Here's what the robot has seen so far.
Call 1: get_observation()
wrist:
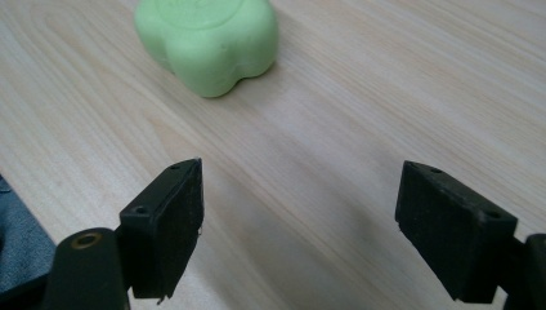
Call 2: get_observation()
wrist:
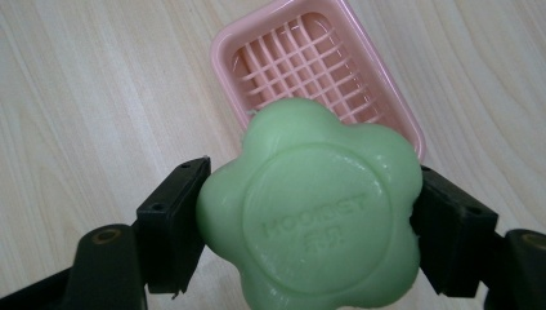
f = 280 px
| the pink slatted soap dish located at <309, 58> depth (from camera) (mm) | 173 |
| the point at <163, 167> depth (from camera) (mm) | 187 |
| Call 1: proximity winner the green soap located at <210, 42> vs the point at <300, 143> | green soap located at <210, 42> |
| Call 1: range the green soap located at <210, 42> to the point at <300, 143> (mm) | 60 |
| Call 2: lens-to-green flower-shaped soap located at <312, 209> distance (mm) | 69 |
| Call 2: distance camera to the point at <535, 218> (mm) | 177 |
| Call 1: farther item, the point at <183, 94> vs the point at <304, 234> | point at <183, 94> |
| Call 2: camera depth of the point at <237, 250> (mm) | 73 |
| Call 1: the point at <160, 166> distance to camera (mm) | 134 |
